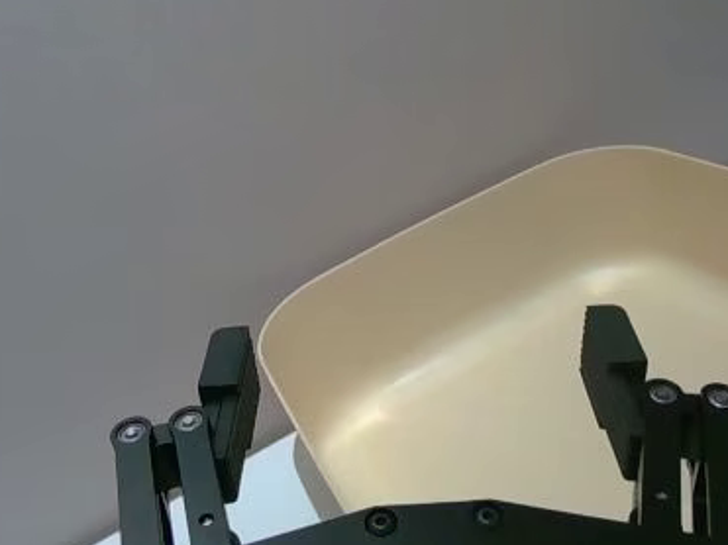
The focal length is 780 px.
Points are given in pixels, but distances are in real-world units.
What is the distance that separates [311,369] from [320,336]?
0.017 meters

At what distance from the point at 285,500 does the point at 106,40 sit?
23.4 cm

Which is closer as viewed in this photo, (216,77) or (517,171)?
(216,77)

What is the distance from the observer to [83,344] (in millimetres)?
367

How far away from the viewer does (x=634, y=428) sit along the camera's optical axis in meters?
0.157

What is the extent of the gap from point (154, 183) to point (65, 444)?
0.134m

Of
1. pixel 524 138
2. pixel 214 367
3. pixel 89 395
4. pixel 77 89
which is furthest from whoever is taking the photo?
pixel 524 138

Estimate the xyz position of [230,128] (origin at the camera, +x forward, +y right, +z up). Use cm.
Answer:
(36.3, -6.3, 6.9)

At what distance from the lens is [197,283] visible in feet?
1.256

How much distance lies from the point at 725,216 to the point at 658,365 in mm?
85

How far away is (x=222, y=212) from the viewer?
0.377 metres

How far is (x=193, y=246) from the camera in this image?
376mm

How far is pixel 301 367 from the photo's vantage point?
14.85 inches

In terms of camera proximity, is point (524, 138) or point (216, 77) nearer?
point (216, 77)

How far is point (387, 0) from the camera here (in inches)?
14.86

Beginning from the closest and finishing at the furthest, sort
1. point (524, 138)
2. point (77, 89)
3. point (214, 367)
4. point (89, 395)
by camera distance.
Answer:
point (214, 367)
point (77, 89)
point (89, 395)
point (524, 138)

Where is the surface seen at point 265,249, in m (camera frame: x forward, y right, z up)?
(0.394, -0.050, 0.012)

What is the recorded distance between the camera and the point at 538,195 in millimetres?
425

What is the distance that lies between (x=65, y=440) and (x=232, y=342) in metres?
0.237

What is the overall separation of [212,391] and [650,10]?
0.399 m

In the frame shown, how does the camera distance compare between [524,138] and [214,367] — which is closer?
[214,367]

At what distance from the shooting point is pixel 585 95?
0.455 m

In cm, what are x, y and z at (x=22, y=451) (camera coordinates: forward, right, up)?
(37.1, -15.9, -8.3)
